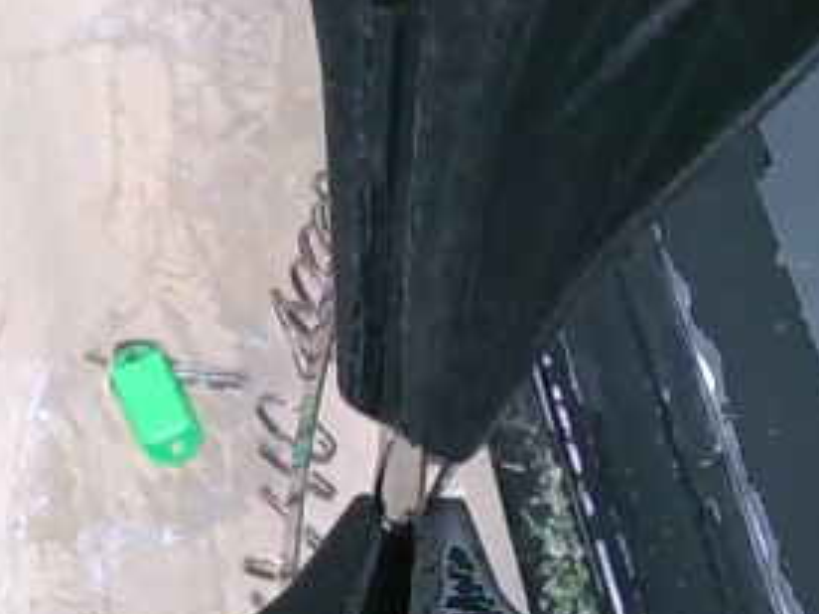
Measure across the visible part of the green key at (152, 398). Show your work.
Real size ≈ 5.1 cm
Opposite edges: (125, 343), (183, 460)
Apparent size = √((183 − 125)² + (460 − 343)²) = 131 px
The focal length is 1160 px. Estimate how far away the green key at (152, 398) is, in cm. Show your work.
Depth = focal length × real size ÷ apparent size = 1160 × 5.1 ÷ 131 = 45.2 cm
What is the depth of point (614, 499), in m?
0.449
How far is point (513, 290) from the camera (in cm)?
12.1
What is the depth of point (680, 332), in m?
0.474
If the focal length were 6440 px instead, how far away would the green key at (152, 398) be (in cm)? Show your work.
Depth = focal length × real size ÷ apparent size = 6440 × 5.1 ÷ 131 = 250.7 cm
